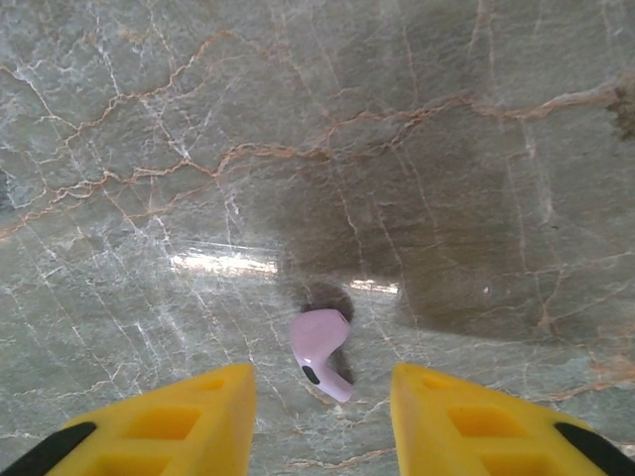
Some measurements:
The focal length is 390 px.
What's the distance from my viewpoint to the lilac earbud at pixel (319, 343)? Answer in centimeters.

10.6

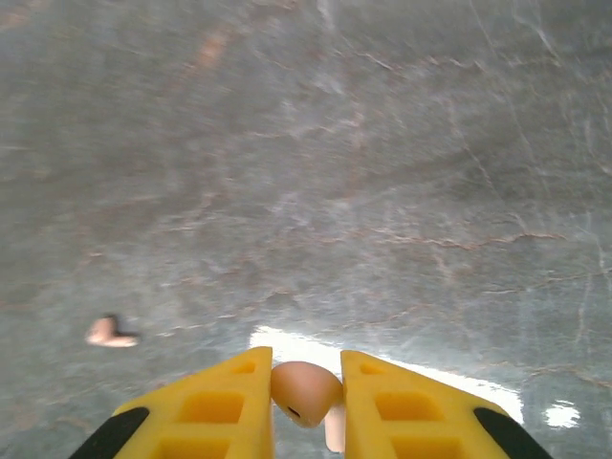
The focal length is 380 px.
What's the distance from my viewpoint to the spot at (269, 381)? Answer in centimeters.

7.4

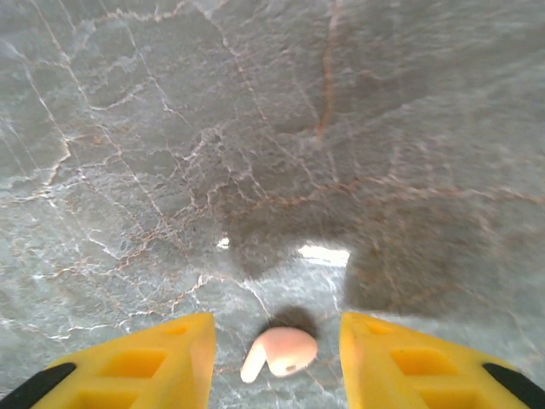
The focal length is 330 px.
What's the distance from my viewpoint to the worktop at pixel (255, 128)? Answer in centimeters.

8.6

